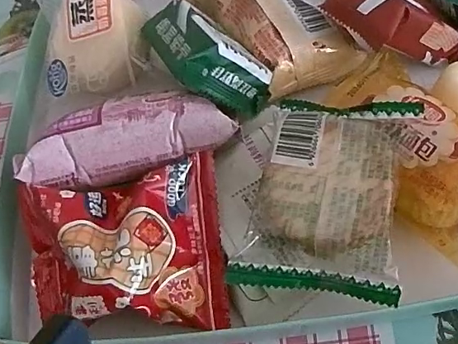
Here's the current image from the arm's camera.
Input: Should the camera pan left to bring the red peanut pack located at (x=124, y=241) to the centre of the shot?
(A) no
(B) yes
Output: (B) yes
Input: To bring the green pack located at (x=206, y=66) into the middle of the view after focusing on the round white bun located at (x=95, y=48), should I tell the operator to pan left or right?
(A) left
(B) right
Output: (B) right
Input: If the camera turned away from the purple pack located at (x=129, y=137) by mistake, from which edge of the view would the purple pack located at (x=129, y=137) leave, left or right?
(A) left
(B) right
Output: (A) left
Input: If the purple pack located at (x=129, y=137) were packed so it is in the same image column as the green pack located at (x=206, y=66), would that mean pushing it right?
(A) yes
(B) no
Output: (A) yes
